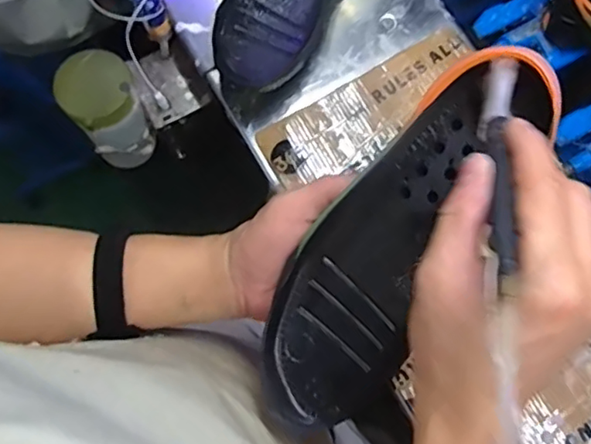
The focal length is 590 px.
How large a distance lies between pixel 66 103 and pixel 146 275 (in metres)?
0.258

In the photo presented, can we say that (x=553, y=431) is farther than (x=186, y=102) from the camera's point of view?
No

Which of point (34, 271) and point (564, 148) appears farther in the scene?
point (564, 148)

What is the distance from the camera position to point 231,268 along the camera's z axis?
0.405m

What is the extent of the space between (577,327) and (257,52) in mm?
413

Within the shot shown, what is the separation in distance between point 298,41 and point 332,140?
10.2cm

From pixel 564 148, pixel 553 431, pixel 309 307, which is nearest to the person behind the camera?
pixel 309 307

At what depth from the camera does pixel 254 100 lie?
0.569 meters

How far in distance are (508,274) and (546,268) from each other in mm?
15

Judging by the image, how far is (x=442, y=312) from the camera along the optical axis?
0.849ft

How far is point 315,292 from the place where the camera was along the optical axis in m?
0.388

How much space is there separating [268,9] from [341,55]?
83 millimetres

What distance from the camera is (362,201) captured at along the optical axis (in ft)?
1.221

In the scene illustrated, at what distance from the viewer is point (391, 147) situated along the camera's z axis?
0.357 m

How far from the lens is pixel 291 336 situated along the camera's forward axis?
38.6cm

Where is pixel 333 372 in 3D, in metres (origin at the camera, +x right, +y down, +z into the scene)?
(0.024, 0.095, 0.373)

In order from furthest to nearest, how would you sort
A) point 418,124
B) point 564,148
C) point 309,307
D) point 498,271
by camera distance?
point 564,148 → point 309,307 → point 418,124 → point 498,271

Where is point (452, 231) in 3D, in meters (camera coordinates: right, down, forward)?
(0.071, 0.004, 0.264)

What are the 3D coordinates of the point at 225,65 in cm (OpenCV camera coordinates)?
(-6.5, -14.6, 55.8)

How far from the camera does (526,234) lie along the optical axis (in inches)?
9.33

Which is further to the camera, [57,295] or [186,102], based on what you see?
[186,102]

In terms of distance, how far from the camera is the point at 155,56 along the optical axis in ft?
2.173

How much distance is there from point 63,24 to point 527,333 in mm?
815
